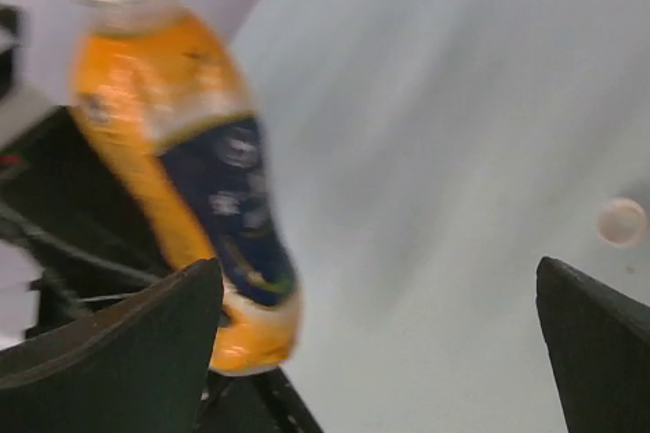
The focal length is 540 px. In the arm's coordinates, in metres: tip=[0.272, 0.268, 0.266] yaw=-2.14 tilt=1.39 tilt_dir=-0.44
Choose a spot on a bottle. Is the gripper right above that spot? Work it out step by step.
Bottle: pixel (162, 107)
Going straight down, the gripper lands at: (615, 380)
Error right in the image: about -0.069 m
Error up in the image: about 0.066 m
Image right, in the arm's axes = (cos(yaw), sin(yaw)) = (cos(-2.14), sin(-2.14)) = (-0.539, -0.842)
Image up, in the arm's axes = (-sin(yaw), cos(yaw)) = (0.842, -0.539)
Move = error right * image right + error up * image up = -0.069 * (-0.539, -0.842) + 0.066 * (0.842, -0.539) = (0.093, 0.023) m
Goal = tip + move = (0.272, 0.268) + (0.093, 0.023) = (0.365, 0.291) m
Distance to move = sqrt(0.093^2 + 0.023^2) = 0.096 m
Lined up (within 0.02 m)? 0.096 >= 0.02, so no
